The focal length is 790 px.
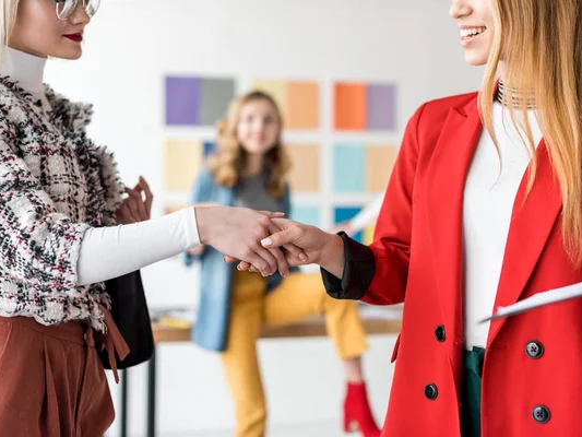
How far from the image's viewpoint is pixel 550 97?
147 centimetres

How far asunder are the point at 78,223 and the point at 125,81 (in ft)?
11.0

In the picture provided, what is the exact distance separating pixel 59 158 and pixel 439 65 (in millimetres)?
4073

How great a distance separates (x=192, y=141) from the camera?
476cm

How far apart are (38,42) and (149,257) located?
507 millimetres

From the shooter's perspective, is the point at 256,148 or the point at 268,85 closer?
the point at 256,148

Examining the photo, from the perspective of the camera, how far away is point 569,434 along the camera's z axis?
53.8 inches

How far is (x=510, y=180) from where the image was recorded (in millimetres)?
1497

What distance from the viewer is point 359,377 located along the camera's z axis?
3.55m

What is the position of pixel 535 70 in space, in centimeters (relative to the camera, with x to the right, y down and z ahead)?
(46, -28, 148)

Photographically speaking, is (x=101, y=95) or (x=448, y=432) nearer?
(x=448, y=432)

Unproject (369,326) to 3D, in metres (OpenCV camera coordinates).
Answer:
(0.37, 0.51, 3.74)

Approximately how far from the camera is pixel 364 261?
5.22ft

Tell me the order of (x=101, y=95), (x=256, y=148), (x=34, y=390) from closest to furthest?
(x=34, y=390) → (x=256, y=148) → (x=101, y=95)

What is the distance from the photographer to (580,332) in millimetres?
1373

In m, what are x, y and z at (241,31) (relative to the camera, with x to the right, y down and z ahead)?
(-0.30, -1.14, 4.81)

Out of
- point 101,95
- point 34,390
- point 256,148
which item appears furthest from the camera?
point 101,95

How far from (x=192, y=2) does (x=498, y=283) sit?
3716 mm

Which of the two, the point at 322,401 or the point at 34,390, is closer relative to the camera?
the point at 34,390

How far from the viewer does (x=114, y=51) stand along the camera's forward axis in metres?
4.62

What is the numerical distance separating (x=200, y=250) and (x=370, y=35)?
87.8 inches

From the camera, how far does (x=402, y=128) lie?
5.15 metres

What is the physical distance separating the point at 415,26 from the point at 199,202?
2.27 metres
